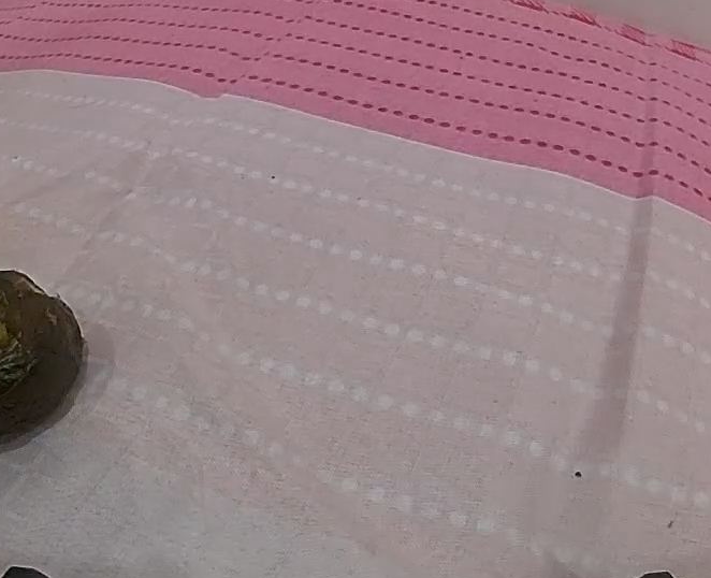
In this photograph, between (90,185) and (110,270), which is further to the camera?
(90,185)

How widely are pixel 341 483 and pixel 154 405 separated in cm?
4.3

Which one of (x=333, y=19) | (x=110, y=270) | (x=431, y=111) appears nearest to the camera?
(x=110, y=270)

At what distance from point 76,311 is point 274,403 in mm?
57

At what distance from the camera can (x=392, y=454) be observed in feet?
0.417

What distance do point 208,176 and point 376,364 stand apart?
83mm

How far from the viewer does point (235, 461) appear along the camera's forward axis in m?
0.125

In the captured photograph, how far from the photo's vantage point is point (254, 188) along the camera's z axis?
0.609 ft

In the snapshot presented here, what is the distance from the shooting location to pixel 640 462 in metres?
0.126

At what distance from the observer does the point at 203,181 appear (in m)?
0.188

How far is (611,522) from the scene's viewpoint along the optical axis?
0.117m

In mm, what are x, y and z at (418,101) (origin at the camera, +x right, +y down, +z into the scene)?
(21, -65, 221)

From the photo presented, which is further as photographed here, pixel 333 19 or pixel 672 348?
pixel 333 19

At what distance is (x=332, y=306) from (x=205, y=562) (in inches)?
2.61

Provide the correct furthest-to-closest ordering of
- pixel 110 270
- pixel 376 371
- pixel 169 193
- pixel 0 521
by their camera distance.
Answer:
1. pixel 169 193
2. pixel 110 270
3. pixel 376 371
4. pixel 0 521

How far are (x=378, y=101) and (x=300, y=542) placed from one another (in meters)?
0.154

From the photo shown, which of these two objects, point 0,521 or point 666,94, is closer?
point 0,521

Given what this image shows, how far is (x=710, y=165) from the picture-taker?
206 millimetres

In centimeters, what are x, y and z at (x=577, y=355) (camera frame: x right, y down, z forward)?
(5.1, 1.4, 14.6)

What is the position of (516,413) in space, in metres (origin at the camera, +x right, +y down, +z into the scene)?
(0.034, 0.025, 0.134)

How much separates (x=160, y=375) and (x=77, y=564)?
4.6 cm

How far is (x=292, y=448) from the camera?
0.419 feet

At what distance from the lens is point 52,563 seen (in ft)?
0.354
